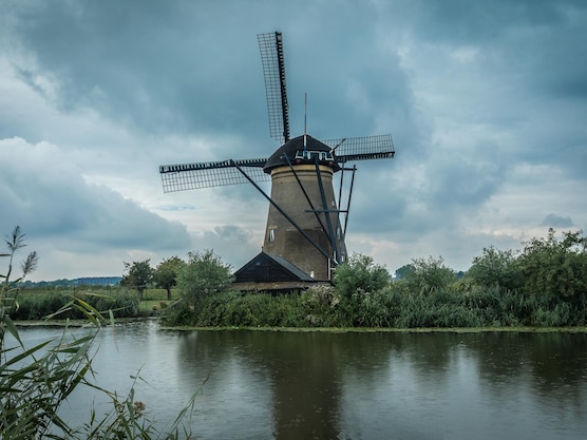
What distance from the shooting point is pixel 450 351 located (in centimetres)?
1845

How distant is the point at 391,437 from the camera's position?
9.38m

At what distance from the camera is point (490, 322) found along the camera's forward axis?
25887 mm

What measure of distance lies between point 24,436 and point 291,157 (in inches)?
1202

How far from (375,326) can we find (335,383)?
41.3 ft

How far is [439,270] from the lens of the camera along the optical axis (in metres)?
29.3

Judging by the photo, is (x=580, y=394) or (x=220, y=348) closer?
(x=580, y=394)

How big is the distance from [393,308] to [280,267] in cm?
791

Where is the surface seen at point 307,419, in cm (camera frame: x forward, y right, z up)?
(1057, 25, -344)

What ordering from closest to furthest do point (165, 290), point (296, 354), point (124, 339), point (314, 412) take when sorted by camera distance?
point (314, 412)
point (296, 354)
point (124, 339)
point (165, 290)

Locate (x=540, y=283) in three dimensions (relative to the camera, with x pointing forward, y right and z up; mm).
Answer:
(25898, 10376, -2668)

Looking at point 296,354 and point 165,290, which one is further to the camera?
point 165,290

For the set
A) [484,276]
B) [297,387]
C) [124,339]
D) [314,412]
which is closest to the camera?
[314,412]

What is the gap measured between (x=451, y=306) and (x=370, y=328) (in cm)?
400

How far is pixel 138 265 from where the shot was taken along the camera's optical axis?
166 ft

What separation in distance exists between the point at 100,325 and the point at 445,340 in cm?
1830

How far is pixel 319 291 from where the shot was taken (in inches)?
1093

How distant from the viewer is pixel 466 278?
97.2ft

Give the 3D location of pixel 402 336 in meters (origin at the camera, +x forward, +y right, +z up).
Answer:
(23.27, 4.14, -4.40)

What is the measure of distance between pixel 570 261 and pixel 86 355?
24.5 metres

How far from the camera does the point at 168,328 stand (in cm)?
2820

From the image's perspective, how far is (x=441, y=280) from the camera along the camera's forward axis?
29115 millimetres

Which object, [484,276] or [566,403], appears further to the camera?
[484,276]
